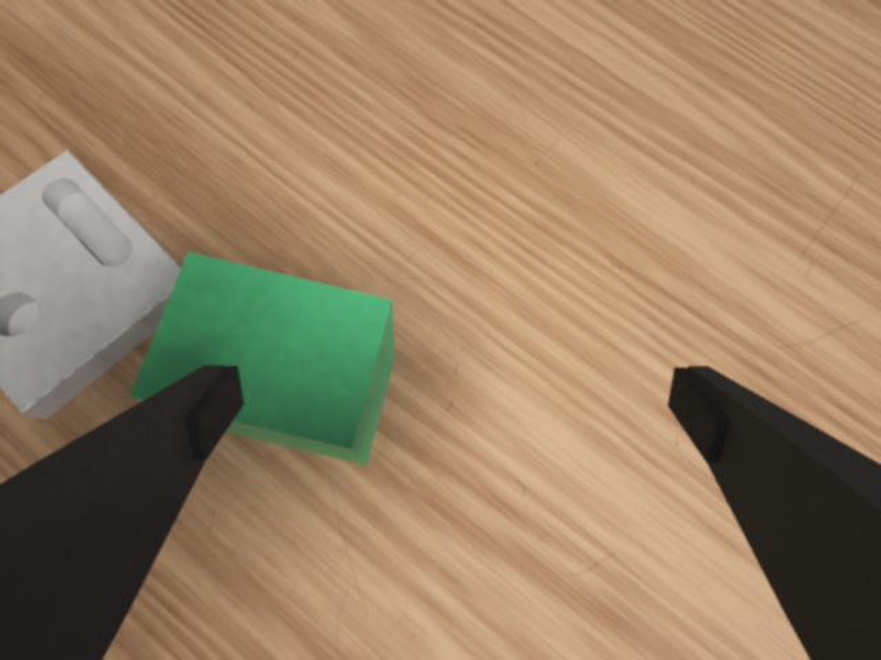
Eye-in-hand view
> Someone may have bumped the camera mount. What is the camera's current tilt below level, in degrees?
72°
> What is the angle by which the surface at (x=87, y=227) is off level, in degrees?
0°
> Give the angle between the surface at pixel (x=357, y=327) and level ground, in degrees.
0°
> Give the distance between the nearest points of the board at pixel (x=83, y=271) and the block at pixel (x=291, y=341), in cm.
2.2 cm
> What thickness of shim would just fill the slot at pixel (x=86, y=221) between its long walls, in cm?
1.3 cm
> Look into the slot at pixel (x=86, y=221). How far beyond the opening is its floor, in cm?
1.1 cm
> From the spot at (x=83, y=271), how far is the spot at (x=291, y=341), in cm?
10.7 cm
